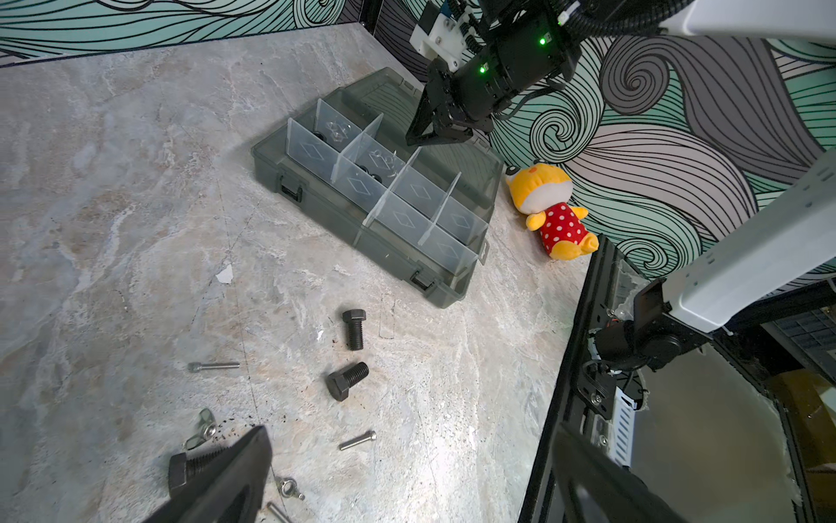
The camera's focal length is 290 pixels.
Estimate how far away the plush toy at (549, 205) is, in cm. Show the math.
Actual size ~ 17.2 cm
Edge pixels: (529, 167), (577, 256)
Apparent size = sqrt((577 - 529)**2 + (256 - 167)**2) = 101 px
Depth = focal length * actual size / apparent size = 290 * 17.2 / 101 = 49.4 cm
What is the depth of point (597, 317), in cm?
51.8
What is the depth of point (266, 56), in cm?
48.3
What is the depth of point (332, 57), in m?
0.559
